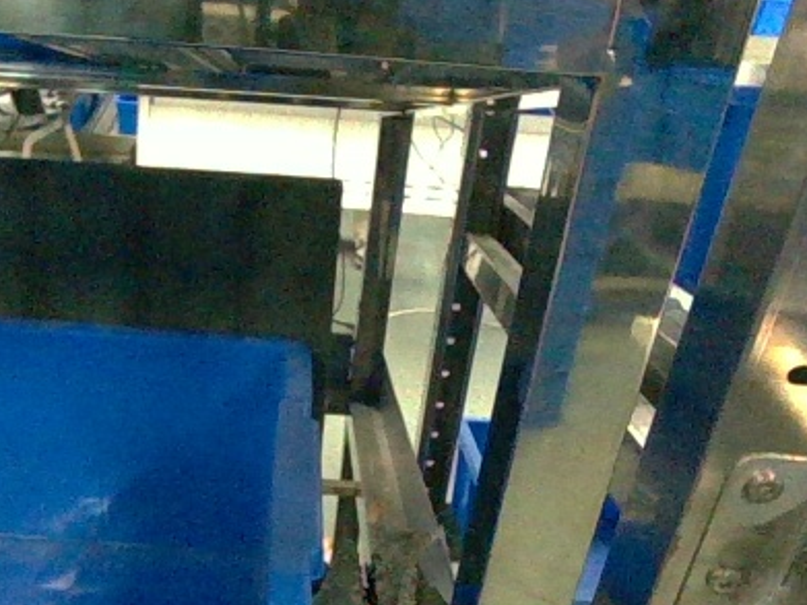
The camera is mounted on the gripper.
The off-center distance of the perforated post near 775,383 from the gripper centerline is 6.6in right.
The perforated post near 775,383 lies ahead of the gripper tips, along the gripper axis, by 7.5in.
